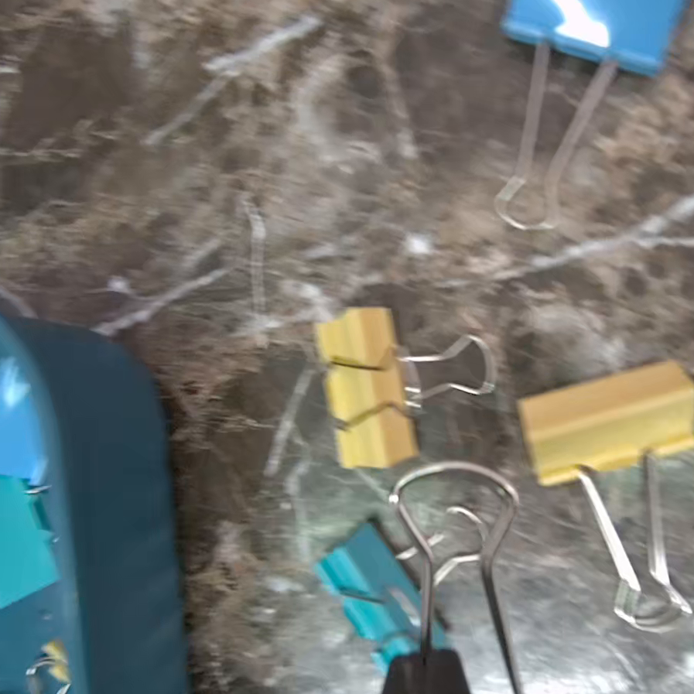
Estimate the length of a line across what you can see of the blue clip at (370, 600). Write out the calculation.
Actual span ≈ 2.6 cm
Endpoints: (347, 616), (408, 576)
Apparent span = √((408 - 347)² + (616 - 576)²) = 73 px
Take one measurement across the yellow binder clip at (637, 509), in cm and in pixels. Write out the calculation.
Actual span ≈ 8.3 cm
Endpoints: (602, 378), (668, 625)
Apparent span = √((668 - 602)² + (625 - 378)²) = 256 px
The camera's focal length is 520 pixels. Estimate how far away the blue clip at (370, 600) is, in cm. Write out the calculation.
Depth = focal length × actual span / apparent span = 520 × 2.6 / 73 = 18.5 cm
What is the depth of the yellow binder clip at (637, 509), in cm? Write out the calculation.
Depth = focal length × actual span / apparent span = 520 × 8.3 / 256 = 16.9 cm
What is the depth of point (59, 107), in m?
0.21
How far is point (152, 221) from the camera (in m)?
0.21
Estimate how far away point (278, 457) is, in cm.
20.3
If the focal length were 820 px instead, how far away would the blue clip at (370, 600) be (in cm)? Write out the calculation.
Depth = focal length × actual span / apparent span = 820 × 2.6 / 73 = 29.2 cm
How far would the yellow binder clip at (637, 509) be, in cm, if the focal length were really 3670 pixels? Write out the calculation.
Depth = focal length × actual span / apparent span = 3670 × 8.3 / 256 = 119.0 cm
